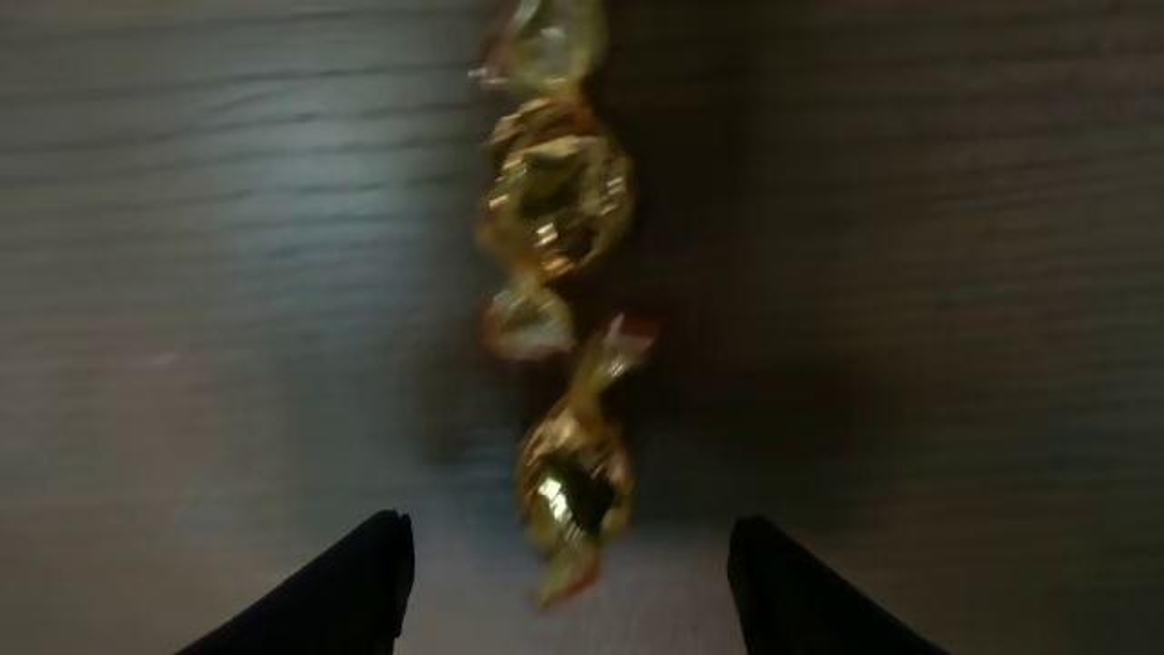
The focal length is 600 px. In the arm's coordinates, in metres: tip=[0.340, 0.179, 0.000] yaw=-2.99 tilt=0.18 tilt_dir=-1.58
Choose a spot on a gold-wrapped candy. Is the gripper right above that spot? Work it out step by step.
Gold-wrapped candy: pixel (575, 483)
Going straight down, the gripper lands at: (580, 516)
Gap right in the picture ≈ -0.001 m
Gap up in the picture ≈ 0.005 m
Picture right, in the arm's axes = (cos(yaw), sin(yaw)) = (cos(-2.99), sin(-2.99)) = (-0.989, -0.151)
Picture up, in the arm's axes = (-sin(yaw), cos(yaw)) = (0.151, -0.989)
Move = gap right * picture right + gap up * picture up = -0.001 * (-0.989, -0.151) + 0.005 * (0.151, -0.989) = (0.002, -0.005) m
New position = tip + move = (0.340, 0.179) + (0.002, -0.005) = (0.342, 0.174) m
Length of the move = sqrt(0.002^2 + (-0.005)^2) = 0.005 m
Lined up (within 0.02 m)? 0.005 < 0.02, so yes
